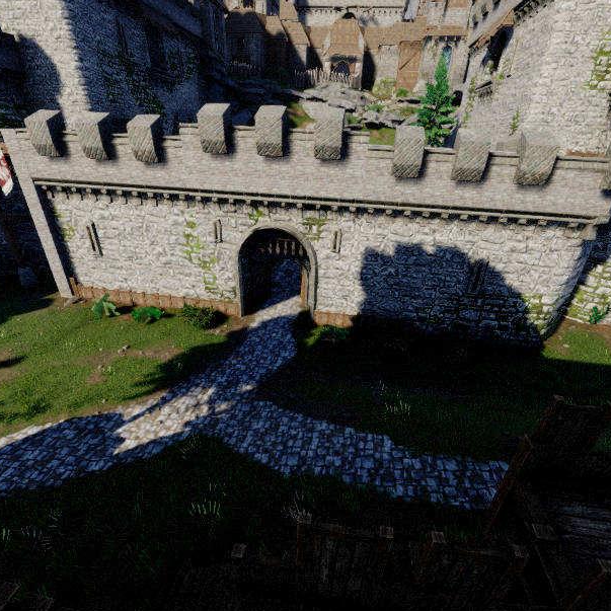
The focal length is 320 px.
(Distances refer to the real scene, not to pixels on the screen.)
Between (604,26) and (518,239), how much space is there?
13795 millimetres

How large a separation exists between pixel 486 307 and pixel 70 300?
2805cm

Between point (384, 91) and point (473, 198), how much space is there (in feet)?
154

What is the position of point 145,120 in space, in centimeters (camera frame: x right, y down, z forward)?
(-852, -990, 1757)

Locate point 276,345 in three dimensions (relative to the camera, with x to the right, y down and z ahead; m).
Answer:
(-1.78, 2.42, 19.90)

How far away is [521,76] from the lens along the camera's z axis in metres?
22.7

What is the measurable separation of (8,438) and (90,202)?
14047mm

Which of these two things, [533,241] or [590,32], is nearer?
[533,241]

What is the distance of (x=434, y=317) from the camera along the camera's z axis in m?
20.6

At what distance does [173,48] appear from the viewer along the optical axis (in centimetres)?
3302

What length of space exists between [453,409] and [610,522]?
826cm

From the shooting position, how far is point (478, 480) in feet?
34.0

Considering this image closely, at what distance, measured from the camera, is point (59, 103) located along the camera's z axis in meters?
24.2

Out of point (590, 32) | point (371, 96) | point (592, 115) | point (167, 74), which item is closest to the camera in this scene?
point (590, 32)

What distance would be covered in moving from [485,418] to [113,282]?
2433 centimetres

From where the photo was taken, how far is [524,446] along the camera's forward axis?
6718 millimetres

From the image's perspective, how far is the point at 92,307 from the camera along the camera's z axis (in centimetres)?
2228

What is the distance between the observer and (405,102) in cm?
4853

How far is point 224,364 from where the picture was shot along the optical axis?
18.1 metres

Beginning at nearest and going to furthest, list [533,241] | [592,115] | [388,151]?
[388,151] → [533,241] → [592,115]

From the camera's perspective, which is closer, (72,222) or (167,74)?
(72,222)

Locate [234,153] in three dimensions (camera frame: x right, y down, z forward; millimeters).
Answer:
(-3785, -8159, 17543)

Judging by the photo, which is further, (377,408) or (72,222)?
(72,222)
